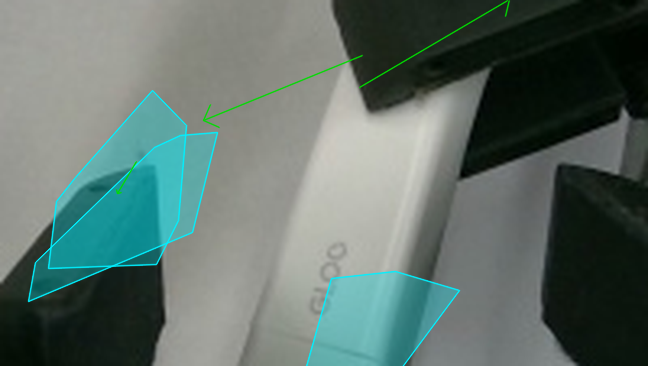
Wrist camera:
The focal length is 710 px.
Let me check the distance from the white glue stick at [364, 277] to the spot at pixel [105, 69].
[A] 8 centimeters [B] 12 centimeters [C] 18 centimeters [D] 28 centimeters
B

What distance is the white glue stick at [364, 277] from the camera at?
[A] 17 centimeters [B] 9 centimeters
B

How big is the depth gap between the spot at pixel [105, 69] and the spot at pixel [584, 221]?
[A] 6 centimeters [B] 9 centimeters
B

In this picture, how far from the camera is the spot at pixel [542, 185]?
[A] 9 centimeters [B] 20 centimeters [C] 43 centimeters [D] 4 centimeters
B

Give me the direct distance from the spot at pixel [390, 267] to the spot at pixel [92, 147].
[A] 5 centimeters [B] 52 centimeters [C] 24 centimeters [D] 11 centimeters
D

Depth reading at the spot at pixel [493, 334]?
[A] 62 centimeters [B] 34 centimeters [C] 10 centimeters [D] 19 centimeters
D

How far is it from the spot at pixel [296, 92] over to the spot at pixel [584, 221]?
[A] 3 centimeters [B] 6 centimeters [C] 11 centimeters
C

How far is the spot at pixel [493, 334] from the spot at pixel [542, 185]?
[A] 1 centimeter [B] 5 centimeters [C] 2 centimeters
B

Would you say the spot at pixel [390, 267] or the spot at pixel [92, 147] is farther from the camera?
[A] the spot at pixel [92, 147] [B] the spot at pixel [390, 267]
A

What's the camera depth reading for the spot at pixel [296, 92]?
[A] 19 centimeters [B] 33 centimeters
A

